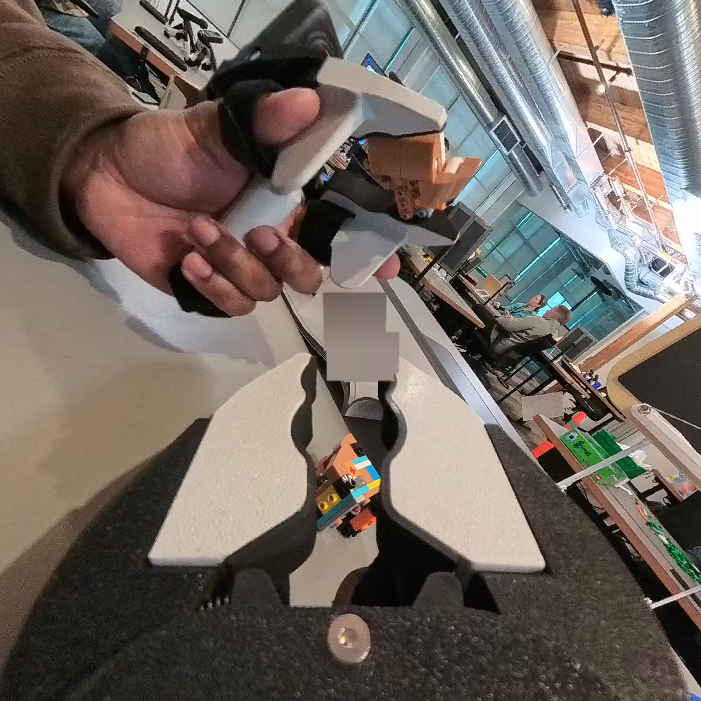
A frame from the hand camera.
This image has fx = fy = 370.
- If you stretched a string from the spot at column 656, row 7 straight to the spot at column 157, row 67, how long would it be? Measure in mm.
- Roughly 2865 mm in a straight line.
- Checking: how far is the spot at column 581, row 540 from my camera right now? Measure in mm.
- It's about 65 mm away.
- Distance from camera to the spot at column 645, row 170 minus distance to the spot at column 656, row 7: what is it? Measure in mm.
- The spot at column 645, row 170 sits 2431 mm further back.
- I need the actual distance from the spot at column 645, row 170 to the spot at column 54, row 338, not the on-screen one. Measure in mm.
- I get 6389 mm.
